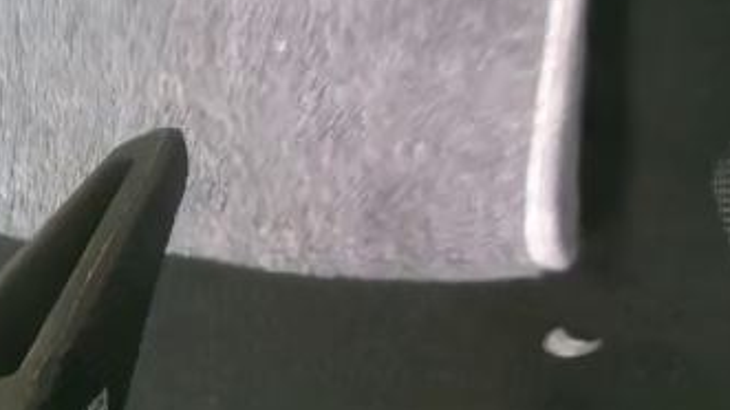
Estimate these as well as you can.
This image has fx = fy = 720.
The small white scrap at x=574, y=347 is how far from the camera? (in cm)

16 cm.

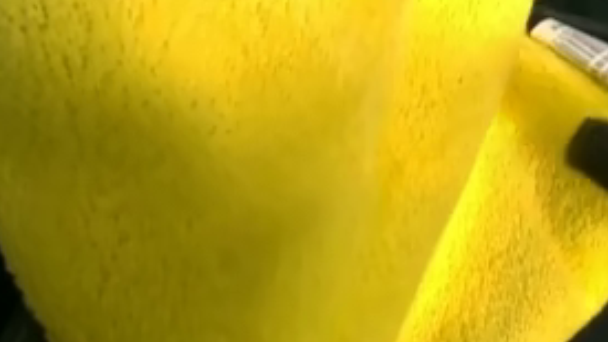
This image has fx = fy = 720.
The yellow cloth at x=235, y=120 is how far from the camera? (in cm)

8 cm.

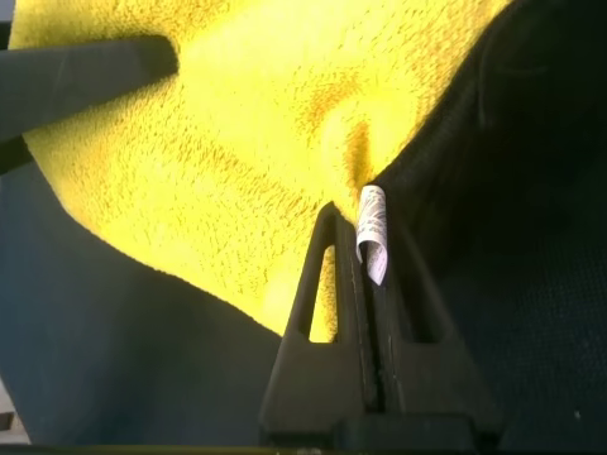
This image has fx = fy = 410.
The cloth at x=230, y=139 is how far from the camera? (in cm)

14 cm.

